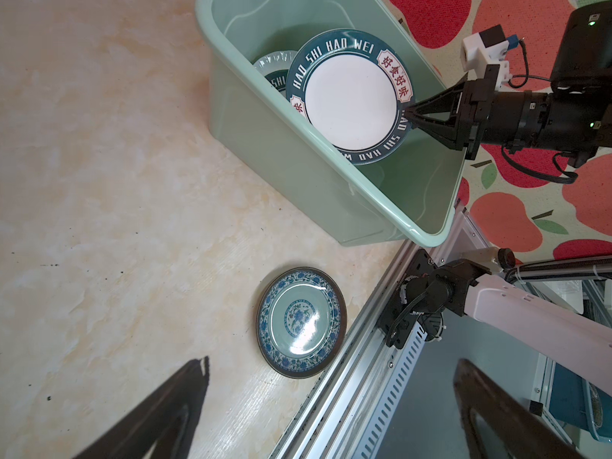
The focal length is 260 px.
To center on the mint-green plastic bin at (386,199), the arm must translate right.
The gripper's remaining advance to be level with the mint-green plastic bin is 20.9cm.
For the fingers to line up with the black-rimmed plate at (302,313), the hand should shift 4.3cm left.
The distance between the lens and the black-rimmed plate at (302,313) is 41.0cm.
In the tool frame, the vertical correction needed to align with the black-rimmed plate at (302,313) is 21.4cm down.
